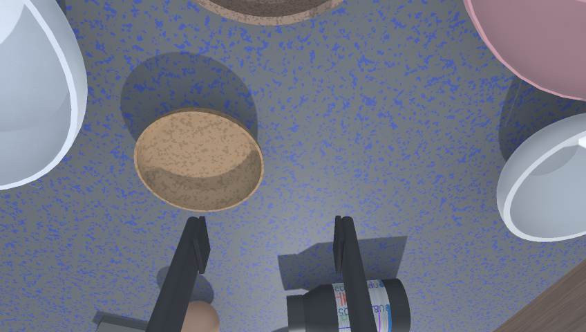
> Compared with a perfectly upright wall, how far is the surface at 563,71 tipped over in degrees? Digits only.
53
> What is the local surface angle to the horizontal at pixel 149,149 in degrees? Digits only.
43
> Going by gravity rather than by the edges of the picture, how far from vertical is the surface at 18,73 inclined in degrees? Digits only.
90
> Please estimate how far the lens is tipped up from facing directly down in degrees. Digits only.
38
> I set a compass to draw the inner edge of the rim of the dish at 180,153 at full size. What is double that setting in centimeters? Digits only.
7
